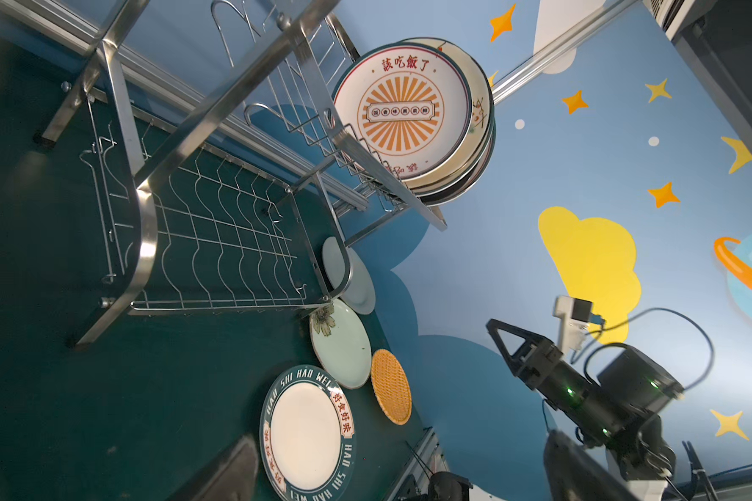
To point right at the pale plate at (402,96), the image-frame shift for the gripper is up.
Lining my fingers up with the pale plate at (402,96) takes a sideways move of 0.2 centimeters right.
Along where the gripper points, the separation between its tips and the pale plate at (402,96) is 36.2 centimeters.
